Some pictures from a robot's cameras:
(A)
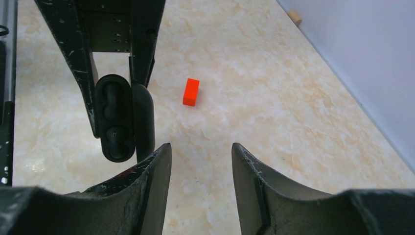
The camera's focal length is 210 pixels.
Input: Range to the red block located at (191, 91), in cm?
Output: 41.9 cm
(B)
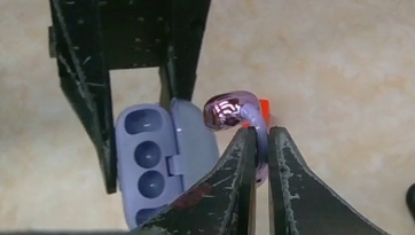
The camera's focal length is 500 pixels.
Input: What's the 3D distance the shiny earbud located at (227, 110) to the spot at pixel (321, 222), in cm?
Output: 8.0 cm
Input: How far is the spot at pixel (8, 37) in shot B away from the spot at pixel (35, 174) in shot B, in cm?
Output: 23.3 cm
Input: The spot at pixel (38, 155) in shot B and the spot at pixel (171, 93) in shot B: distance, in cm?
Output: 36.5 cm
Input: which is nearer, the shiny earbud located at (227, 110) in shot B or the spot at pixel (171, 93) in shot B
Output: the shiny earbud located at (227, 110) in shot B
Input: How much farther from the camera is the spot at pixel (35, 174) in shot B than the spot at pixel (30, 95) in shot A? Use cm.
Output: 17.9 cm
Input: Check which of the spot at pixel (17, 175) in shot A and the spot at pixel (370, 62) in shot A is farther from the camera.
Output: the spot at pixel (370, 62) in shot A
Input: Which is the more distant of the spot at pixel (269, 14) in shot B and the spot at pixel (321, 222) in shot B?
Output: the spot at pixel (269, 14) in shot B
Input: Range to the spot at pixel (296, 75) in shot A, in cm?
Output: 52.7 cm
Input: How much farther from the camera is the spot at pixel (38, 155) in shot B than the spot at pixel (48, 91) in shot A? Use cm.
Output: 18.4 cm
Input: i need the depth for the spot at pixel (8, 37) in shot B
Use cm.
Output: 70.2 cm
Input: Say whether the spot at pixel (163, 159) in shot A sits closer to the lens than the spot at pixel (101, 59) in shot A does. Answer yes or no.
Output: yes
